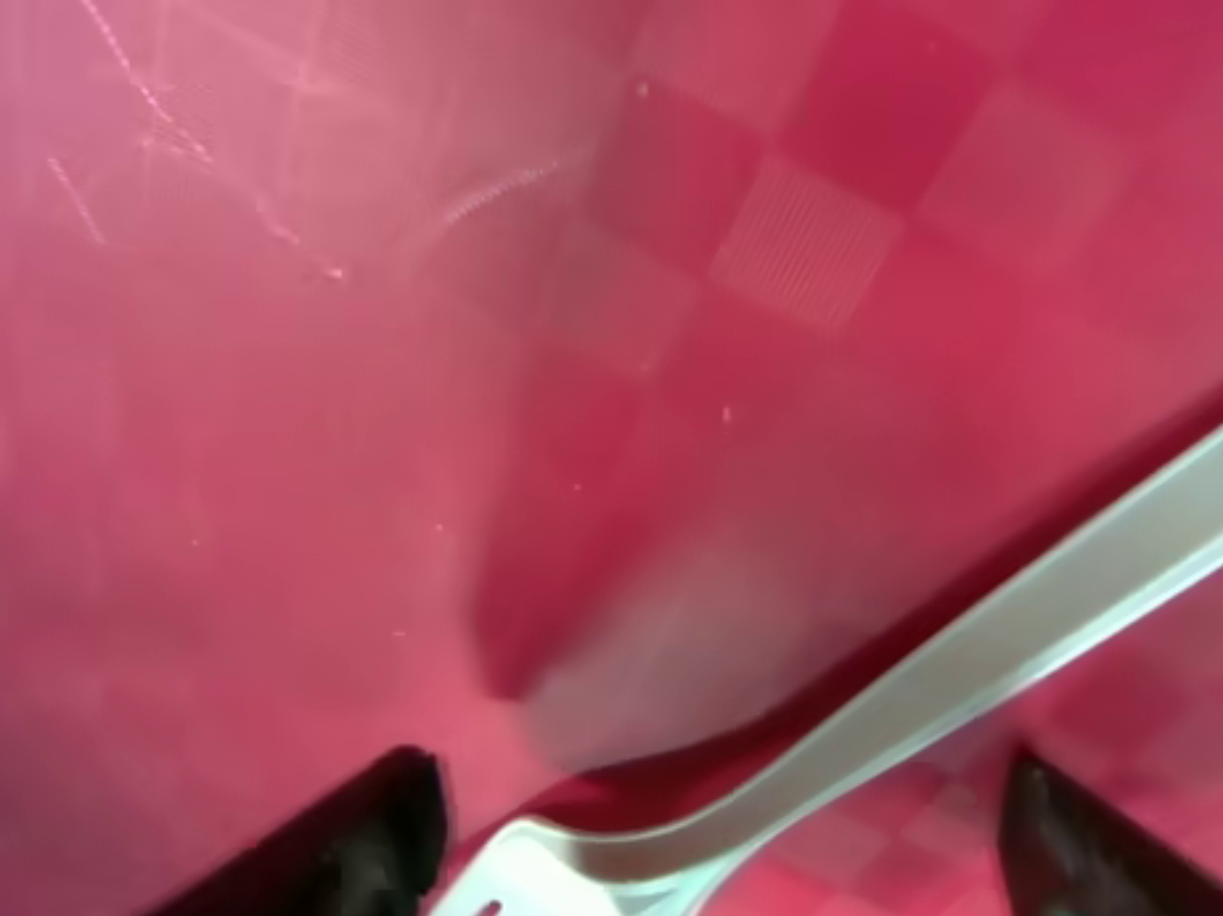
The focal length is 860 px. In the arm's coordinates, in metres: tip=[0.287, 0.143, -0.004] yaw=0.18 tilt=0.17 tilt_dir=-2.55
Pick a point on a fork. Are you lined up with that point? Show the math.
Fork: at (1068, 581)
Going straight down, the gripper lands at: (720, 750)
Offset right in the image ≈ 0.033 m
Offset up in the image ≈ 0.029 m
Image right, in the arm's axes = (cos(yaw), sin(yaw)) = (cos(0.18), sin(0.18)) = (0.984, 0.179)
Image up, in the arm's axes = (-sin(yaw), cos(yaw)) = (-0.179, 0.984)
Move = offset right · image right + offset up · image up = 0.033 · (0.984, 0.179) + 0.029 · (-0.179, 0.984) = (0.027, 0.034) m
New position = tip + move = (0.287, 0.143) + (0.027, 0.034) = (0.314, 0.177) m
Length of the move = √(0.027² + 0.034²) = 0.043 m
Lined up (within 0.02 m)? 0.043 ≥ 0.02, so no
